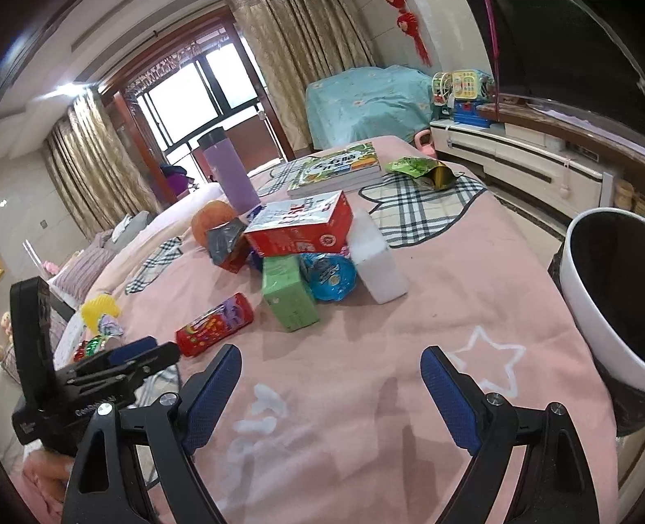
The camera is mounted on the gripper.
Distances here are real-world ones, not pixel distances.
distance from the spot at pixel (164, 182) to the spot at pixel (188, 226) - 1.32m
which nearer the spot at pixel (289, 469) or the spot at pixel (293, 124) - the spot at pixel (289, 469)
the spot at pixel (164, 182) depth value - 2.14m
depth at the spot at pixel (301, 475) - 0.11m
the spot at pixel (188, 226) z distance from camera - 1.34m
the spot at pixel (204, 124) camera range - 3.11m
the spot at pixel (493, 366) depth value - 0.12m
